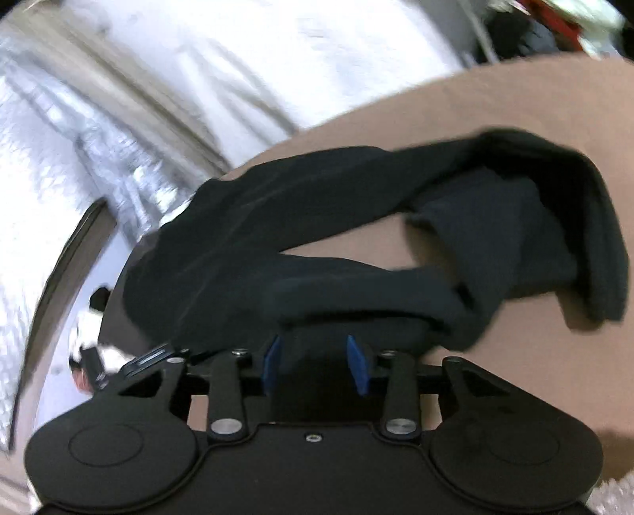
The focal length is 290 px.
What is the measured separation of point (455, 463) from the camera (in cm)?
4.2

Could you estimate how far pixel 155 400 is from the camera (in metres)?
0.06

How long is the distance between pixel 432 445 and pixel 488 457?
12mm

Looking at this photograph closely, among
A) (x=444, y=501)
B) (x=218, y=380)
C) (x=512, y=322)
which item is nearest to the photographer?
(x=444, y=501)

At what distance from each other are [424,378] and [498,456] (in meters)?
0.04

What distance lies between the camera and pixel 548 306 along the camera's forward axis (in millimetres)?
181

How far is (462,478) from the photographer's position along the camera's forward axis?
3.8 cm

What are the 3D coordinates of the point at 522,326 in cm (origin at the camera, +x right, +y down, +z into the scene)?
(17.1, 4.2, 19.0)

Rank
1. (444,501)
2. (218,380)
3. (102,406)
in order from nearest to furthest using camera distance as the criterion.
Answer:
(444,501) → (102,406) → (218,380)

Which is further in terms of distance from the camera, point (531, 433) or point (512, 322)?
point (512, 322)

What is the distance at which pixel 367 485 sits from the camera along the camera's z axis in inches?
1.62

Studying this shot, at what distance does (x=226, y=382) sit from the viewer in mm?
78

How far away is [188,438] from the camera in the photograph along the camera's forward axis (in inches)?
1.99

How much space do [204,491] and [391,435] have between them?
0.04 m

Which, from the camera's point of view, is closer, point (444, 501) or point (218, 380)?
point (444, 501)

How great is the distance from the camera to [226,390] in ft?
0.24

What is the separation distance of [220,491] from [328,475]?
0.063ft

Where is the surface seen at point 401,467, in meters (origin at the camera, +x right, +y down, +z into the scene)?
(0.017, 0.036, 0.045)

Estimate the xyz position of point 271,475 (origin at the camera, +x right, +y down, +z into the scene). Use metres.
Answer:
(-0.007, 0.036, 0.044)

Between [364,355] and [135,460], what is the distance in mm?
82

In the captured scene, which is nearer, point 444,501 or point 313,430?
point 444,501

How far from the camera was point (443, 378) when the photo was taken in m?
0.08
